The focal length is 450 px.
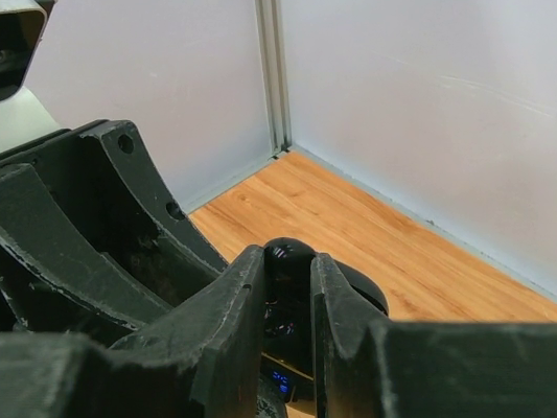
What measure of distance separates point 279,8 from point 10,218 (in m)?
0.687

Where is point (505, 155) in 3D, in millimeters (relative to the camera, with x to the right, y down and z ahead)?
(286, -68, 546)

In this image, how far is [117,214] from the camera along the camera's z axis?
18.2 cm

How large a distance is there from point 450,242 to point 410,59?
277 millimetres

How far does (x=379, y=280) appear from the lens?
24.67 inches

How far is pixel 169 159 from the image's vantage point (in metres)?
0.767

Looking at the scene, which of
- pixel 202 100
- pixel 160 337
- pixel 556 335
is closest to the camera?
pixel 556 335

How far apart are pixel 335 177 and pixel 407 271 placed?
0.236m

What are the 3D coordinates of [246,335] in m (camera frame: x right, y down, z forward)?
(-0.007, 0.028, 0.100)

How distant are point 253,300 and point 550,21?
47.7 cm

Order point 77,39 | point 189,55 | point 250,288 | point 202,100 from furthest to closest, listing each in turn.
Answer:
point 202,100 > point 189,55 > point 77,39 > point 250,288

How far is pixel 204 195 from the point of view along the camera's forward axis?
830mm

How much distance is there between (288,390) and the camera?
0.152 m

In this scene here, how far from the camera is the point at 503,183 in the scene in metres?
0.570

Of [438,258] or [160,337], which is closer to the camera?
[160,337]

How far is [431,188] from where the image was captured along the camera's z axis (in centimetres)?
67.3

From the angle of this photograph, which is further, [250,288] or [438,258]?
[438,258]

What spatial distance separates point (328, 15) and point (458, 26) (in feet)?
0.700

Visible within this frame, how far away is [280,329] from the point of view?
145 mm

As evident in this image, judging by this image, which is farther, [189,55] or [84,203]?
[189,55]

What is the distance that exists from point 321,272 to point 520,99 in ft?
1.586

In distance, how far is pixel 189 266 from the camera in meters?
0.177

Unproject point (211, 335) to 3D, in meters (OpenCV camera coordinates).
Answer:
(-0.012, 0.022, 0.080)
